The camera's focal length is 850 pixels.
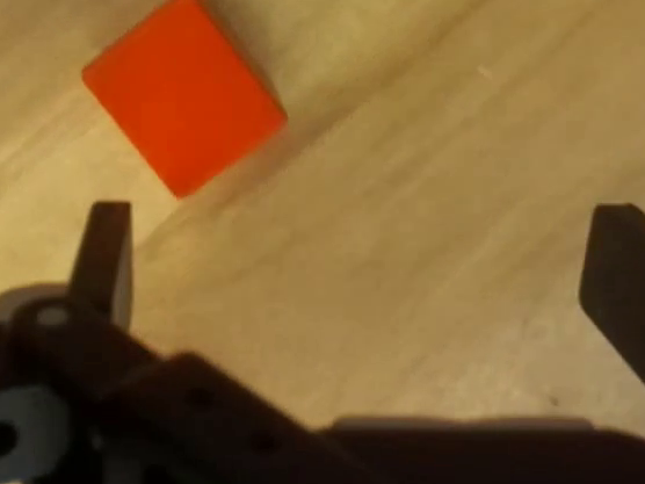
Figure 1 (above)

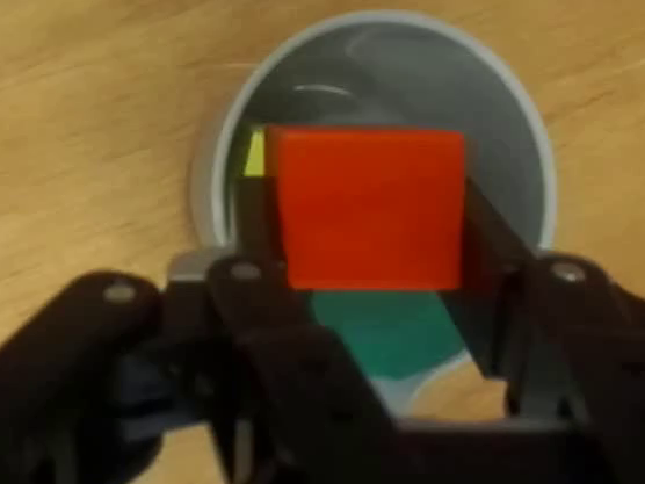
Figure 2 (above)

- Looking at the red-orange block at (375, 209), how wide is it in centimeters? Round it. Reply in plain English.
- Close to 4 centimetres.
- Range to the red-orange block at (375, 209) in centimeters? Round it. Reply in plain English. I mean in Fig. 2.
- 16 centimetres, roughly.
